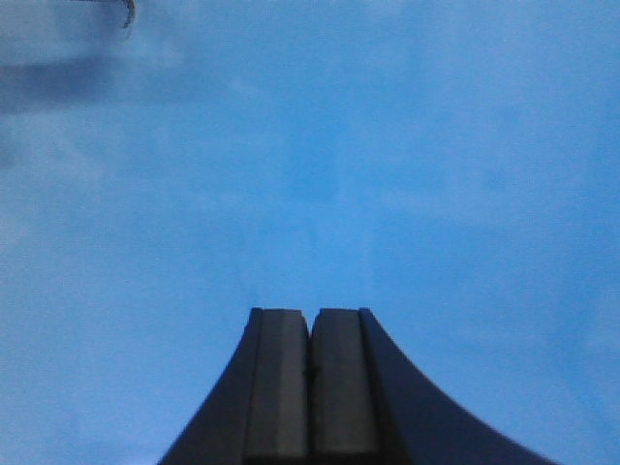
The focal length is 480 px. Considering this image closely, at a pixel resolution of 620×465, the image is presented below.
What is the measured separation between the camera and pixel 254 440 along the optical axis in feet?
0.235

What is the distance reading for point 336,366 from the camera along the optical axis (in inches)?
3.57

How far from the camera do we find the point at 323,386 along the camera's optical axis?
0.283 ft

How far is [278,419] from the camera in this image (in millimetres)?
76

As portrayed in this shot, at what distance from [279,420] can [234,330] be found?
236 mm

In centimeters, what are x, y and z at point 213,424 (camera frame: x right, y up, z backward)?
(-1.5, -3.2, -7.4)

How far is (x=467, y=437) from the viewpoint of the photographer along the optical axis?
67 millimetres

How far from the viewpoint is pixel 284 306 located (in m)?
0.297

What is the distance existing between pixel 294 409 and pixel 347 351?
0.063 ft

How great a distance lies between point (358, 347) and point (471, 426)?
0.029m

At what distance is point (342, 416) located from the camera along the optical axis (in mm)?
81

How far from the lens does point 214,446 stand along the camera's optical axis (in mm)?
69

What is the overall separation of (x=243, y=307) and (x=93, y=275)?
9.5 cm

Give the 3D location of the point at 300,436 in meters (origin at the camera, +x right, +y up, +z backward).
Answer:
(-0.001, -0.034, -0.074)

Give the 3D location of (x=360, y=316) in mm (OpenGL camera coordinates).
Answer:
(11, -22, -105)

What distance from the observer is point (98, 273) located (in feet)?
0.981

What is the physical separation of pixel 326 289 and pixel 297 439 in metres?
0.219
